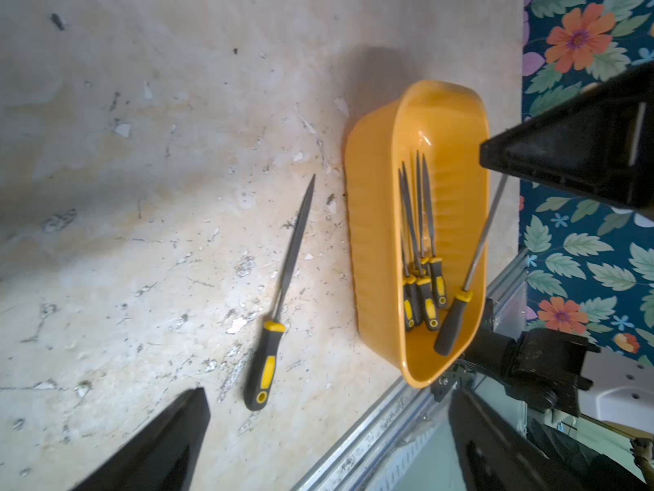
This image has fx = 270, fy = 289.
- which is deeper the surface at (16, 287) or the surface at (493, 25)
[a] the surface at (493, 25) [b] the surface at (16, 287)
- [a]
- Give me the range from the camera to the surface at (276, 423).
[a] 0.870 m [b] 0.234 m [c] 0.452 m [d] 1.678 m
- [b]
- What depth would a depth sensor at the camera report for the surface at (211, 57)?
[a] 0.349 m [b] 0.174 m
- [b]
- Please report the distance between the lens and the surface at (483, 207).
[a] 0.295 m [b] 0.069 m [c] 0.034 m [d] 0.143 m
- [a]
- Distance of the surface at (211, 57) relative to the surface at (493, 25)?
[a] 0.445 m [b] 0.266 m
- [a]
